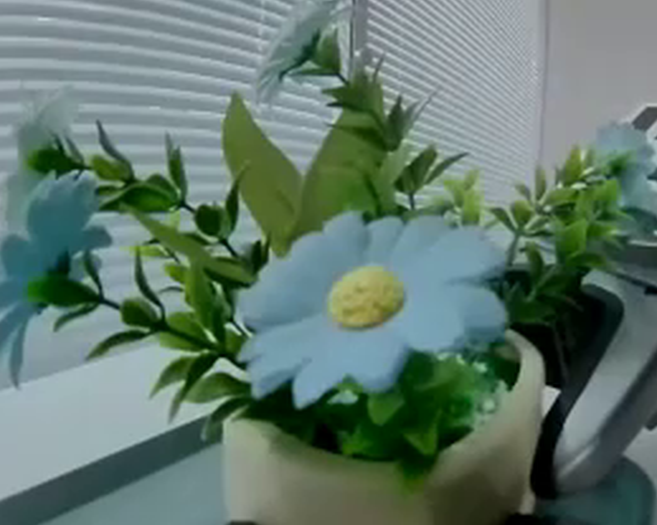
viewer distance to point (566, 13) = 123 cm
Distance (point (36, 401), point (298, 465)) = 32 cm
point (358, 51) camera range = 63 cm
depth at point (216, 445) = 22 cm
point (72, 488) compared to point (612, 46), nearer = point (72, 488)
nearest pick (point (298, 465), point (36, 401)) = point (298, 465)
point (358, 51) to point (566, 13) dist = 122 cm
